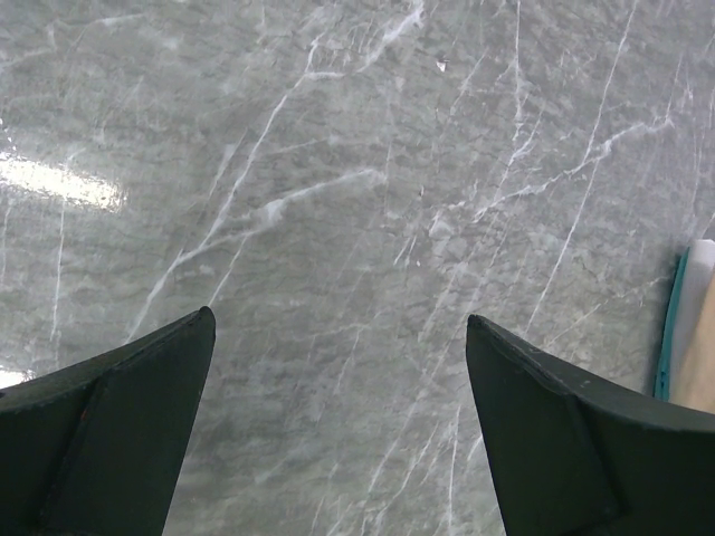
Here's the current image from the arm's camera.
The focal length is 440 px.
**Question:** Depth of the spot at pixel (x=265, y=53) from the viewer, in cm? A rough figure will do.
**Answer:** 27

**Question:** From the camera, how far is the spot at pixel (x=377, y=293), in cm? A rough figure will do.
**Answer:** 32

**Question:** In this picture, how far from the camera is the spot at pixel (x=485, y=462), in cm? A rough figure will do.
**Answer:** 38

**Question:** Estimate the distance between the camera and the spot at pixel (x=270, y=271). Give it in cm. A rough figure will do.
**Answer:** 28

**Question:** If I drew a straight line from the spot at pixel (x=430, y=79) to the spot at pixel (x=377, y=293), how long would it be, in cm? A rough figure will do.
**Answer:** 17

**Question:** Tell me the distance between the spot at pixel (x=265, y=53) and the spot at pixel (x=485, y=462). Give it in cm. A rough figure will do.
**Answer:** 36

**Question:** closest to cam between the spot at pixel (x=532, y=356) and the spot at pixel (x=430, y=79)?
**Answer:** spot at pixel (x=532, y=356)

